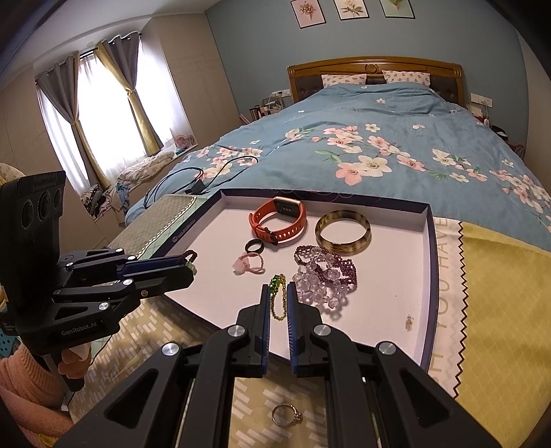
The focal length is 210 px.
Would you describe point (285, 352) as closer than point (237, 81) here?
Yes

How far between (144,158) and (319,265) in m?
2.633

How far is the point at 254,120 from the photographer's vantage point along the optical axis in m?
2.241

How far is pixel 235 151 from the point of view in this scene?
953 mm

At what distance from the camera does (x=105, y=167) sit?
5.409 ft

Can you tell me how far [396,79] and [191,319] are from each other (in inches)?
80.45

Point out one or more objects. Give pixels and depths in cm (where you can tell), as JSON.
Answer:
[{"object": "tiny earring", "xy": [409, 322], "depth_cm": 13.6}, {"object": "small gold ring", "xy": [286, 415]}, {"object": "green stone", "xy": [277, 293], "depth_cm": 12.5}]

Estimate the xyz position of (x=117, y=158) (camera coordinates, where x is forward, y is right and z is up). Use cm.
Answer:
(175.4, -178.8, 89.8)

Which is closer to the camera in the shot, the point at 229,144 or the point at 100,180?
the point at 229,144

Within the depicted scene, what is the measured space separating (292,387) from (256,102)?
2895 mm

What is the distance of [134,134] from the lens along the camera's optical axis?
184.1 cm

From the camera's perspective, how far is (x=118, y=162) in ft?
5.816

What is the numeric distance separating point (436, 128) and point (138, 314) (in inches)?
46.73

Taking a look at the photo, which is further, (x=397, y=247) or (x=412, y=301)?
(x=397, y=247)

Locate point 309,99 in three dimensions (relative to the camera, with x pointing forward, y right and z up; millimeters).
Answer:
(1467, 273, 1150)

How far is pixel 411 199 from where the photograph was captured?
342mm

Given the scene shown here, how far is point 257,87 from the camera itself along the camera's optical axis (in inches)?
84.23

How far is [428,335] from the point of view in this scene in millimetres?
106
